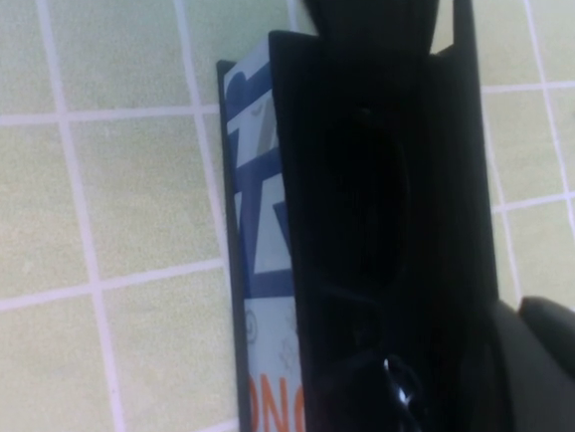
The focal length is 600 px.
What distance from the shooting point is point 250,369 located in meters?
0.183

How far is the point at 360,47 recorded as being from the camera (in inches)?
6.49

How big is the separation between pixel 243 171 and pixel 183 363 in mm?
60

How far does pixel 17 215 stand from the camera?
16.4 centimetres

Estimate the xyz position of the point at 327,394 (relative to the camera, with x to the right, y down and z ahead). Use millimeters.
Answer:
(11, 47, 158)

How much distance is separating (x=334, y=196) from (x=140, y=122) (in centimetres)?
6.3

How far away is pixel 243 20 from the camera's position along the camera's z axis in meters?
0.204

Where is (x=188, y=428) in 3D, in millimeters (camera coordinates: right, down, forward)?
(-29, 63, 177)

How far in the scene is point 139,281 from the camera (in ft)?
0.577

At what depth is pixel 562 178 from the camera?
0.839 feet

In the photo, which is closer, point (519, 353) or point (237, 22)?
point (519, 353)

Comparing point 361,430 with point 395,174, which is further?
point 395,174

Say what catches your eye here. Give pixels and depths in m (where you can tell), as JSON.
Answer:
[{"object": "open case", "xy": [368, 235], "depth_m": 0.180}, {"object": "glasses", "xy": [363, 214]}]

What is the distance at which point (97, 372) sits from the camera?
167 millimetres

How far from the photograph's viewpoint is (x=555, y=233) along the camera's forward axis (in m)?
0.250

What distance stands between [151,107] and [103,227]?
0.131ft

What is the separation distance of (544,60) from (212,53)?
0.490 ft
